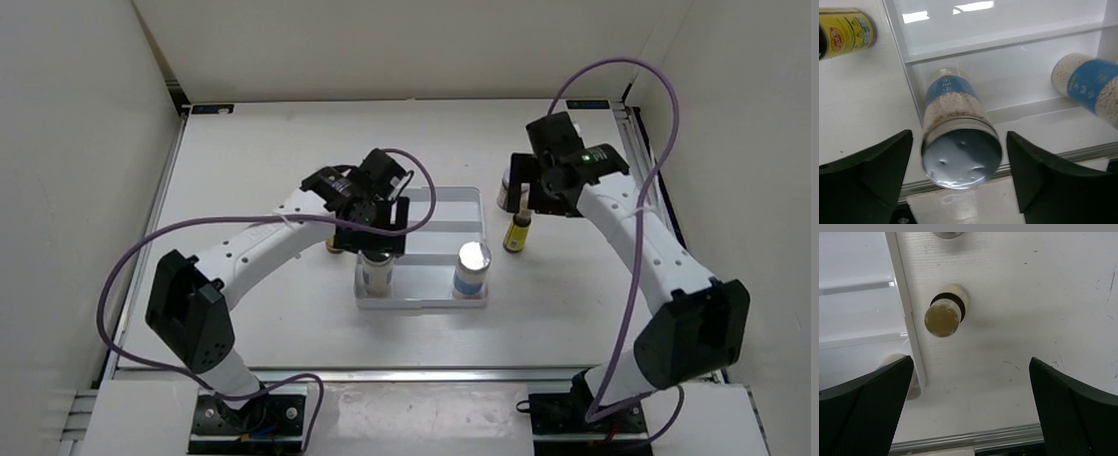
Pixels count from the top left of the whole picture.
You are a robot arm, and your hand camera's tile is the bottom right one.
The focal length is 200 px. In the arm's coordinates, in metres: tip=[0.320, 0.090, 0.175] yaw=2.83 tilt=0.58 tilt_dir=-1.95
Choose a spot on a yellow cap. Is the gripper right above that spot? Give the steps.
Yellow cap: pixel (941, 319)
Spot straight below the gripper: (970, 317)
Offset right in the image ≈ -0.022 m
Offset up in the image ≈ 0.030 m
Image right, in the arm's axes = (cos(yaw), sin(yaw)) = (cos(2.83), sin(2.83)) = (-0.952, 0.307)
Image up, in the arm's axes = (-sin(yaw), cos(yaw)) = (-0.307, -0.952)
Move = offset right * image right + offset up * image up = -0.022 * (-0.952, 0.307) + 0.030 * (-0.307, -0.952) = (0.012, -0.035) m
Goal = tip + move = (0.320, 0.090) + (0.012, -0.035) = (0.332, 0.055) m
Length of the move = sqrt(0.012^2 + (-0.035)^2) = 0.037 m
Lined up (within 0.02 m)? 0.037 >= 0.02, so no
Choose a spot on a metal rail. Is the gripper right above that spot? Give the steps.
Metal rail: pixel (968, 438)
Spot straight below the gripper: (970, 317)
Offset right in the image ≈ -0.004 m
Offset up in the image ≈ -0.246 m
Image right, in the arm's axes = (cos(yaw), sin(yaw)) = (cos(2.83), sin(2.83)) = (-0.952, 0.307)
Image up, in the arm's axes = (-sin(yaw), cos(yaw)) = (-0.307, -0.952)
Move = offset right * image right + offset up * image up = -0.004 * (-0.952, 0.307) + (-0.246) * (-0.307, -0.952) = (0.079, 0.233) m
Goal = tip + move = (0.320, 0.090) + (0.079, 0.233) = (0.399, 0.323) m
Length of the move = sqrt(0.079^2 + 0.233^2) = 0.246 m
Lined up (within 0.02 m)? 0.246 >= 0.02, so no
